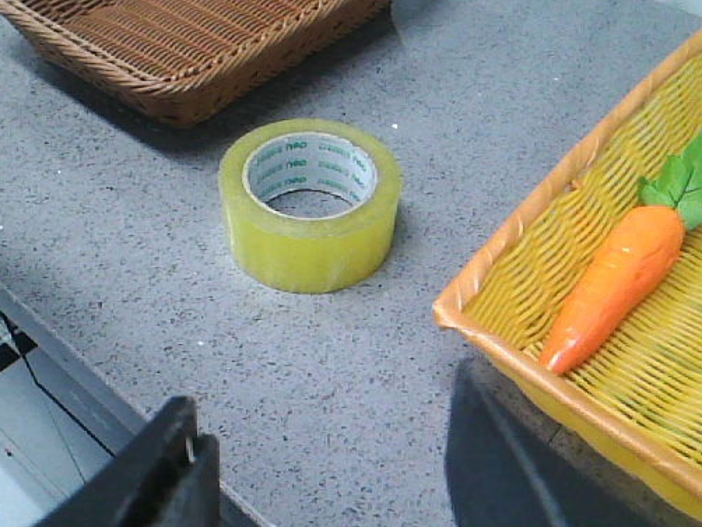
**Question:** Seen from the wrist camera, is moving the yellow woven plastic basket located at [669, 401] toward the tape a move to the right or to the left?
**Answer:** left

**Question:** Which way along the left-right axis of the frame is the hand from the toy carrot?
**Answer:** left

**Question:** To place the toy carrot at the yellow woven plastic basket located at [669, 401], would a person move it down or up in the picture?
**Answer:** down

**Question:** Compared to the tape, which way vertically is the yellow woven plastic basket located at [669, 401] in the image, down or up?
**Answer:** down

